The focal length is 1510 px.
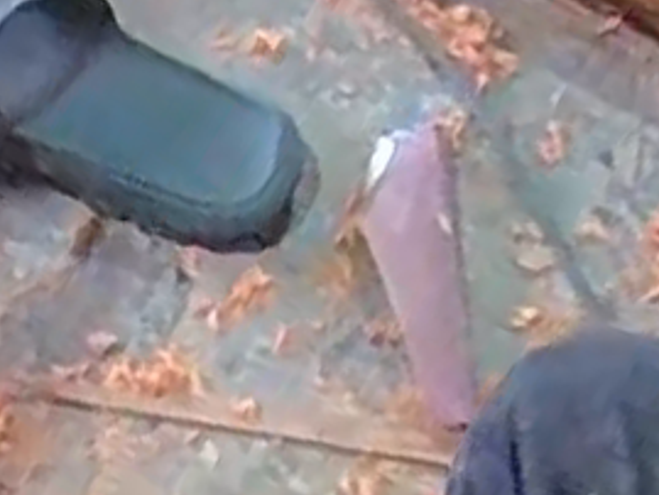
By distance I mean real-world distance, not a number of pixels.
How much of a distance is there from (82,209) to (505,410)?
0.851ft

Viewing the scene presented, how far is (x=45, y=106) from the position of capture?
0.711 meters

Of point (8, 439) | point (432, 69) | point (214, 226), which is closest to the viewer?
point (8, 439)

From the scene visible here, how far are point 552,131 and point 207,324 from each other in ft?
0.715

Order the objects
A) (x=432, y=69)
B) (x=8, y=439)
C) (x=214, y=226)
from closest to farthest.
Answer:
1. (x=8, y=439)
2. (x=214, y=226)
3. (x=432, y=69)

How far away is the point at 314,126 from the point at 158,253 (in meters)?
0.118

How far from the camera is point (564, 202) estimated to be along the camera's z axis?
78.0 centimetres

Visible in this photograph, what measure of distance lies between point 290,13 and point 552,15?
0.143m

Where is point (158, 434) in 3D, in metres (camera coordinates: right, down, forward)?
(-0.077, 0.085, 0.682)

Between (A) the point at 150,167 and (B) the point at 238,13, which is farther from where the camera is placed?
(B) the point at 238,13

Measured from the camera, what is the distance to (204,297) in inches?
28.57

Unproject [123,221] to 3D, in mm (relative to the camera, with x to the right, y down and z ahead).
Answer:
(-101, -13, 737)

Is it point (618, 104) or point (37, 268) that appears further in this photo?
point (618, 104)

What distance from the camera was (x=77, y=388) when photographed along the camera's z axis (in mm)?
690

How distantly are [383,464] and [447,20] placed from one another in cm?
26.3

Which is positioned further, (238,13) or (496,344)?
(238,13)

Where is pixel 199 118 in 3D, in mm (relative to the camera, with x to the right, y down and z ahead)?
(-63, -62, 728)

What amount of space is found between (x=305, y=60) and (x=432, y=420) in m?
0.220

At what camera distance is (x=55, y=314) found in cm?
70.9

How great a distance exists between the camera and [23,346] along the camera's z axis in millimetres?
699

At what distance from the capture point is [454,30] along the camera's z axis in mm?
821

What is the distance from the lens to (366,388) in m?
0.710

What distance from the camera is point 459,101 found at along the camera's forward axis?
80.3cm
